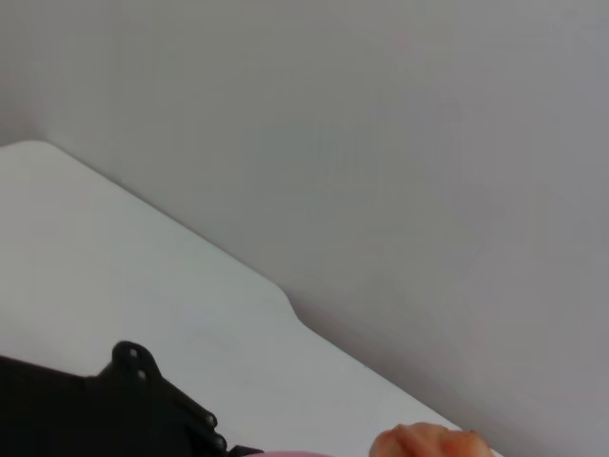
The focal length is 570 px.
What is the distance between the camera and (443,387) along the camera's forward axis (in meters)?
0.465

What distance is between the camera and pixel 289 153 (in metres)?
0.459

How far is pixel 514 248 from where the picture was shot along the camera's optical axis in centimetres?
37.6

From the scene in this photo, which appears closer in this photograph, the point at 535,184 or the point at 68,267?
the point at 535,184

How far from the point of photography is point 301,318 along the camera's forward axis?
533 mm

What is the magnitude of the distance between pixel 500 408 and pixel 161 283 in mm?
302

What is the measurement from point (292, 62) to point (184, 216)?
0.221 meters

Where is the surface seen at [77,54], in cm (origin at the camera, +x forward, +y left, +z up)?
(56.4, 22.6, 17.0)

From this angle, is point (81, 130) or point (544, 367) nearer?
point (544, 367)

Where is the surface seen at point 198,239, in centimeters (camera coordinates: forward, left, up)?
(58.0, 11.3, -1.0)

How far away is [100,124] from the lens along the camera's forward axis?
593 mm

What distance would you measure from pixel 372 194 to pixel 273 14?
0.484 ft

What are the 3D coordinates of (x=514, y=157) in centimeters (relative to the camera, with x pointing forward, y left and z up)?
(35.4, -12.4, 4.4)

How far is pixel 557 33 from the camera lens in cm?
31.5

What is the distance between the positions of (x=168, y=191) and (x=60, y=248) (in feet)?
0.368

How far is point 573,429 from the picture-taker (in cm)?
40.4

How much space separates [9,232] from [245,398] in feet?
0.931

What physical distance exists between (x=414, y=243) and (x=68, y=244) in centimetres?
32.3

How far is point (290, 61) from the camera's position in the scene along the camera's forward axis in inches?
16.69

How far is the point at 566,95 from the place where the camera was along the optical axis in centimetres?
32.4
